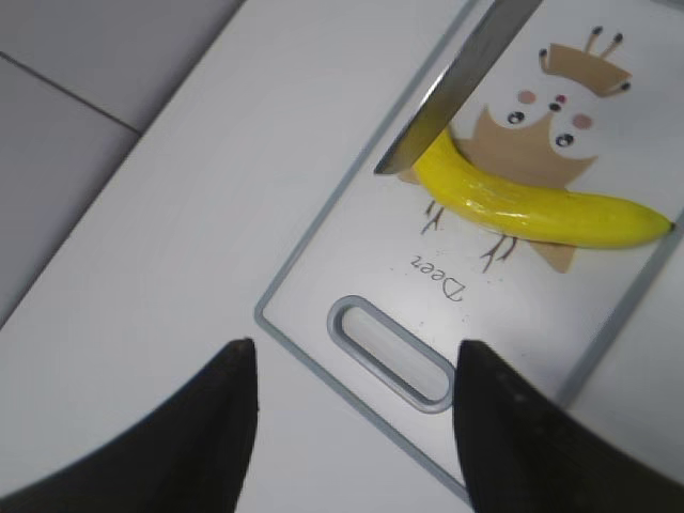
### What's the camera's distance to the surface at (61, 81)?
About 460 mm

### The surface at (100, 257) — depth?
About 515 mm

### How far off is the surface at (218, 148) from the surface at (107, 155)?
About 129 mm

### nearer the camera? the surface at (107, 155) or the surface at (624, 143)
The surface at (624, 143)

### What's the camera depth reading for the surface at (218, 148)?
About 492 mm

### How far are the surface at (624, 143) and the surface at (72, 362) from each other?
About 502 mm

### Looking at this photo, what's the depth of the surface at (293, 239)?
About 440 mm

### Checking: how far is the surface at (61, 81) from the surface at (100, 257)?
About 164 mm

